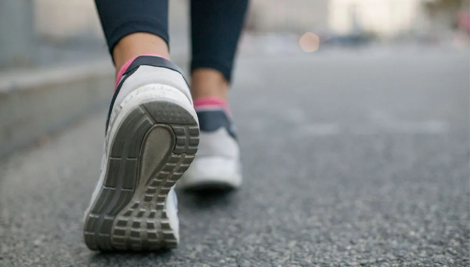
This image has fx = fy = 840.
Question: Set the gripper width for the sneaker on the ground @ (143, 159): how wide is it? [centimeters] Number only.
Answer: 10.7

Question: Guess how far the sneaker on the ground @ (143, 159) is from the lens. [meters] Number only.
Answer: 1.078

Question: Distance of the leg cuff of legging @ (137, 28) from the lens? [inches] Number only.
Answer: 45.4

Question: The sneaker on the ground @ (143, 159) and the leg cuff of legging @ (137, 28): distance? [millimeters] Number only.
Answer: 192

